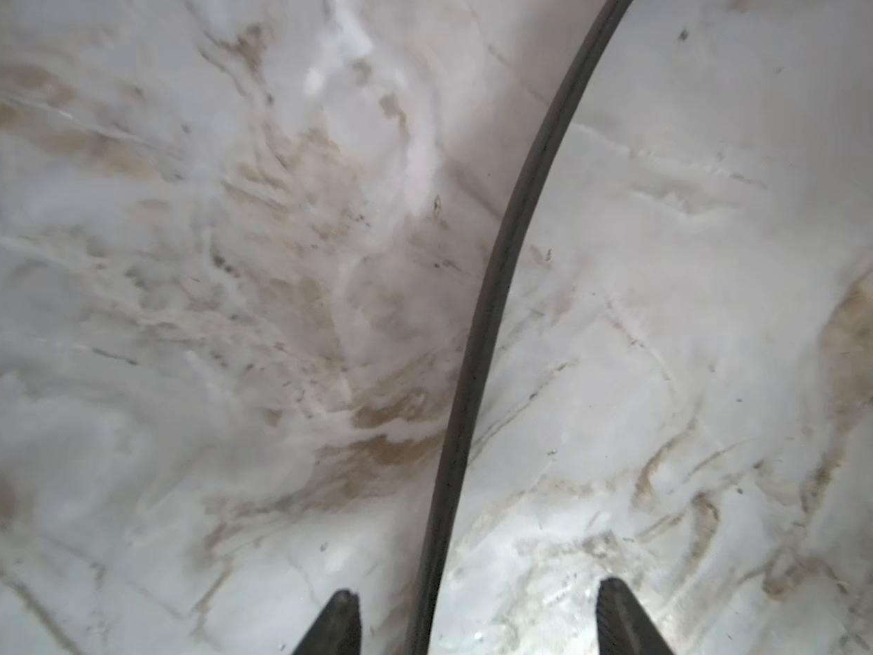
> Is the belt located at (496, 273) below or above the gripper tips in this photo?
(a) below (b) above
b
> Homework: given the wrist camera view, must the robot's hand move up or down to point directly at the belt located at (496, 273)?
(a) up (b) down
a
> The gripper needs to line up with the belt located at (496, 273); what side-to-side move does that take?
Right 1.0 centimeters
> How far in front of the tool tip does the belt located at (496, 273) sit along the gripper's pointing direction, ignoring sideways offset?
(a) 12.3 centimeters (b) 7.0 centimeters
b
